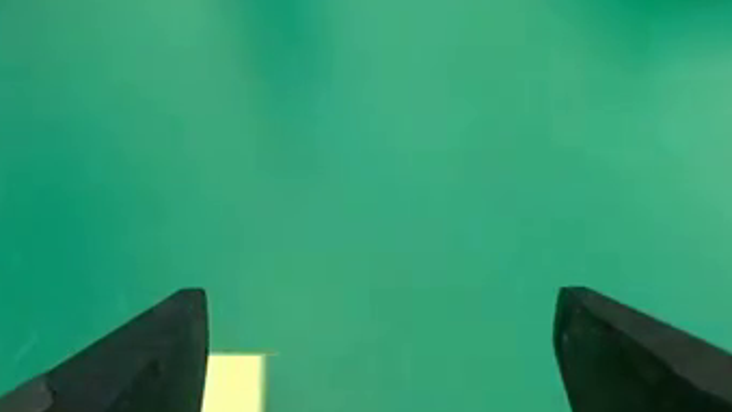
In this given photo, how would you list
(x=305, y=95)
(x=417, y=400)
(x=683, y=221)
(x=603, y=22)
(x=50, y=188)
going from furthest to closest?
1. (x=603, y=22)
2. (x=305, y=95)
3. (x=683, y=221)
4. (x=50, y=188)
5. (x=417, y=400)

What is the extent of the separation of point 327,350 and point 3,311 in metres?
0.09

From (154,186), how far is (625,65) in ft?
0.66

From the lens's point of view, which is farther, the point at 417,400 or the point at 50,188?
the point at 50,188

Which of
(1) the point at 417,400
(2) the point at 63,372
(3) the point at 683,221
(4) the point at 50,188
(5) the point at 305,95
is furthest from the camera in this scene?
(5) the point at 305,95

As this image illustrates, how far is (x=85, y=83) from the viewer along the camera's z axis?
0.26 m

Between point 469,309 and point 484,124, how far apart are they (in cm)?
8.6

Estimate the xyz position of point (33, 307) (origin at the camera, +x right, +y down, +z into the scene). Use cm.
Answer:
(-9.2, 2.8, 18.6)

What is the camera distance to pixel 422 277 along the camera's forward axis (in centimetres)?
21.0

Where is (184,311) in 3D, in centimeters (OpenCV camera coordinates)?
(-2.5, 1.4, 9.2)

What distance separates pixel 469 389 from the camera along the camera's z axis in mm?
186

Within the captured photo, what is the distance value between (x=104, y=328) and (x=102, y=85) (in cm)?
11.1

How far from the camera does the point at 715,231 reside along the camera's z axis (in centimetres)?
23.7

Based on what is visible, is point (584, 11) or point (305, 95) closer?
point (305, 95)

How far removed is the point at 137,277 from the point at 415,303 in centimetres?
8.1

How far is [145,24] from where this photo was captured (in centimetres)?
28.6

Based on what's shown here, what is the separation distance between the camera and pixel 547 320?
0.20 meters

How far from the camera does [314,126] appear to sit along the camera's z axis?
0.827 feet

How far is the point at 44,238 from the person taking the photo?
0.665 feet

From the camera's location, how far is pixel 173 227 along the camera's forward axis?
0.21 meters

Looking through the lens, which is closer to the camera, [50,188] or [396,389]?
[396,389]

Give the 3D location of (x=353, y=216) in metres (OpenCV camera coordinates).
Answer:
(-0.005, 0.003, 0.224)

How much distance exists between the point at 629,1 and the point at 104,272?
10.75 inches
